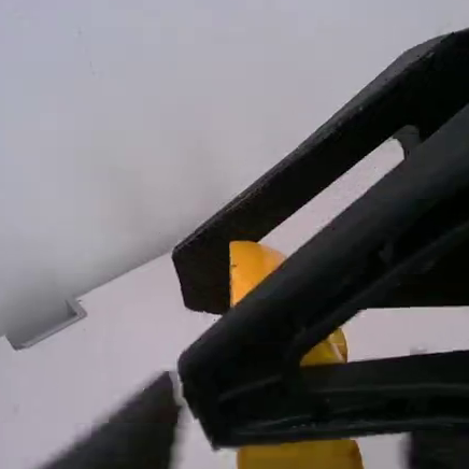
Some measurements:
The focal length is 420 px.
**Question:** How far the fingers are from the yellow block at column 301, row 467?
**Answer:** 1.9 cm

